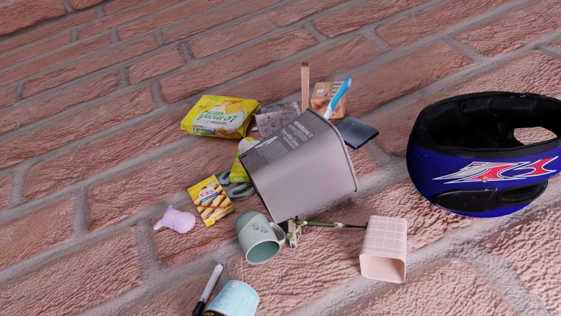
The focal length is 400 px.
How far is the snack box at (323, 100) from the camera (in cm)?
125.5
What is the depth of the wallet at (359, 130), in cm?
117.7
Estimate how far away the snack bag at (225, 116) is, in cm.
132.3
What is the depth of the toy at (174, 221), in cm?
106.5
